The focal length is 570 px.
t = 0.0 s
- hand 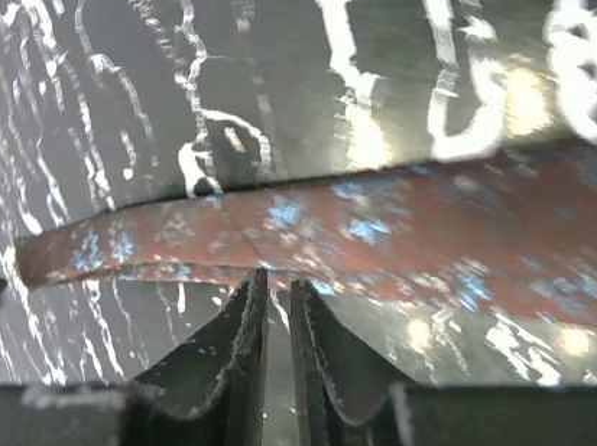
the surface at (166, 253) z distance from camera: 0.269 m
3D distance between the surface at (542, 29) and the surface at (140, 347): 0.294 m
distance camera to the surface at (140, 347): 0.353 m
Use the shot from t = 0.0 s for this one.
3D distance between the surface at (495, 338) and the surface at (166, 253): 0.155 m
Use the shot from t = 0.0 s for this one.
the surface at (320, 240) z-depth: 0.202 m
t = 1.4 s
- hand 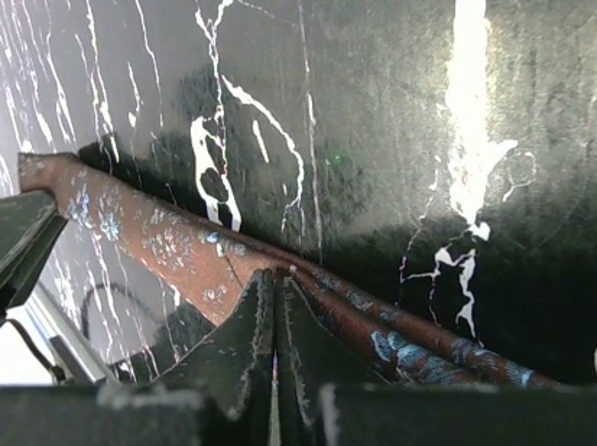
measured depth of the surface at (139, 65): 0.196 m
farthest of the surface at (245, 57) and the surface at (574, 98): the surface at (245, 57)
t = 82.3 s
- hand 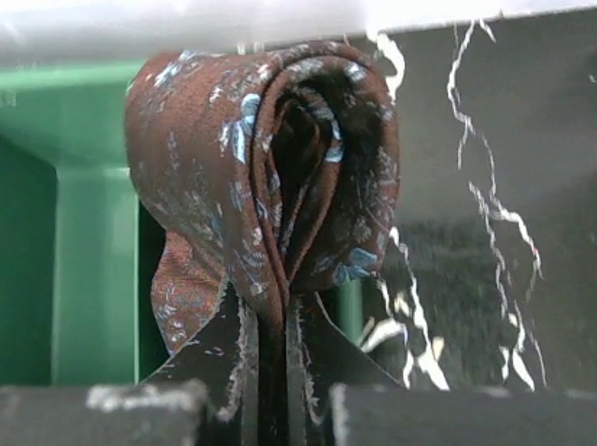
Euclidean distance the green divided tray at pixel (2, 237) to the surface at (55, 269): 0.039 m
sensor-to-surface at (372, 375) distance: 0.086 m
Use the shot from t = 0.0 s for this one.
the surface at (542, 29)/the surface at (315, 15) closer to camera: the surface at (542, 29)
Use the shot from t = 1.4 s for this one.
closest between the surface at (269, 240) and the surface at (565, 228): the surface at (565, 228)
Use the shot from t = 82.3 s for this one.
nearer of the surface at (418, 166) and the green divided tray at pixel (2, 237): the green divided tray at pixel (2, 237)
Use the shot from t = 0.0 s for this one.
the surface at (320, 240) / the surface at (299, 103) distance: 0.049 m
